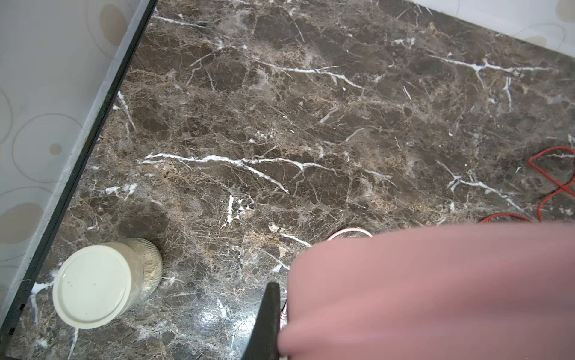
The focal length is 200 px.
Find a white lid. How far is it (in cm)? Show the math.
Location: (92, 284)
Edges: (56, 277), (129, 295)
Apparent size = √((129 − 56)² + (295 − 277)²) = 75 px
Real size ≈ 7.8 cm
Distance from the camera = focal length × real size ÷ apparent size = 200 × 7.8 ÷ 75 = 20.8 cm
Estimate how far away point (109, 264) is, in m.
0.218
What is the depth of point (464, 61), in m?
0.391
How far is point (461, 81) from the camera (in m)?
0.383
